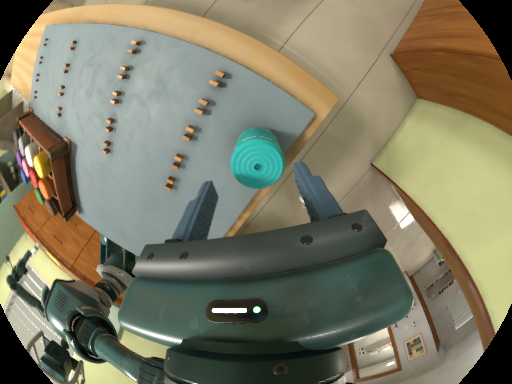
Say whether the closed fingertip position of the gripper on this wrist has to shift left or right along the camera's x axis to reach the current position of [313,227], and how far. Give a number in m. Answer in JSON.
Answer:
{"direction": "right", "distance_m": 0.024}

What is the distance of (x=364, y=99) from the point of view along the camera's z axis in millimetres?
839

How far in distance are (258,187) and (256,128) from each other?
78 mm

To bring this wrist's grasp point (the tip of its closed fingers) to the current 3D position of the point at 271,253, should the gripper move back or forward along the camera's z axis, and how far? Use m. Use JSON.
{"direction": "back", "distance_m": 0.096}

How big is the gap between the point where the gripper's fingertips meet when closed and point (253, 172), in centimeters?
2.4

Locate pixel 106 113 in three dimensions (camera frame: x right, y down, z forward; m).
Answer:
(-0.256, -0.135, 0.184)

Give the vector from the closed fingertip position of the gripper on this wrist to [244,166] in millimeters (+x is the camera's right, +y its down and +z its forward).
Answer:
(-10, -16, 18)

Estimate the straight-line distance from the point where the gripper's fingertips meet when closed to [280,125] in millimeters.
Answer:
107

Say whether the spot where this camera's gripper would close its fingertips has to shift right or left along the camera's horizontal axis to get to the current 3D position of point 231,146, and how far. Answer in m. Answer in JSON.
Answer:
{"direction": "left", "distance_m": 0.033}

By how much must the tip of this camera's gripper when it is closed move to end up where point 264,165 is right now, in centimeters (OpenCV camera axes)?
(1.1, -1.7, 1.7)

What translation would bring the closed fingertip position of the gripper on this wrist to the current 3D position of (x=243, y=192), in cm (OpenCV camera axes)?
(-1.8, 1.1, 12.0)

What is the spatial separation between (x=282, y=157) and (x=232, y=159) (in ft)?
0.166

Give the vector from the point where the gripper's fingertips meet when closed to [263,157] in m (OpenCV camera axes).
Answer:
(0.009, -0.024, 0.012)

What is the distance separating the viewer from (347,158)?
1081mm

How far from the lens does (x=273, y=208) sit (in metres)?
1.322

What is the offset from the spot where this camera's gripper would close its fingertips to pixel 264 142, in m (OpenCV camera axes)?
(0.010, -0.038, 0.005)

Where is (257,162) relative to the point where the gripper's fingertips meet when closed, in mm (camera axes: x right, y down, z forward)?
(3, -19, 15)

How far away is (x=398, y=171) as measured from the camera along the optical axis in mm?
838

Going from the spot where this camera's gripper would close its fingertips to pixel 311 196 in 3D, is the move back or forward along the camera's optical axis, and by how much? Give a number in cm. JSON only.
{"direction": "back", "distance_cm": 5.3}

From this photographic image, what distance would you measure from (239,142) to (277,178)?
0.185ft
